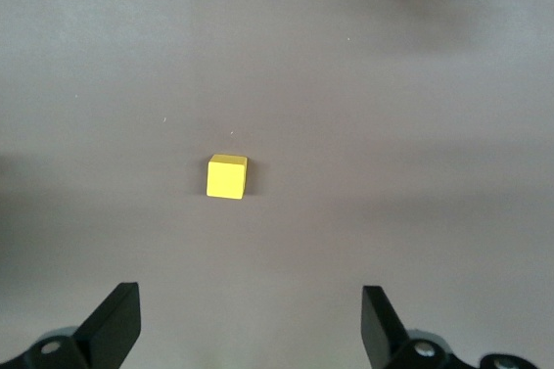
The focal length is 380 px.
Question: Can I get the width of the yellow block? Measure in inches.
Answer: Approximately 2.1 inches.

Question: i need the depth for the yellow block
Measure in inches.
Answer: Estimated at 20.5 inches.

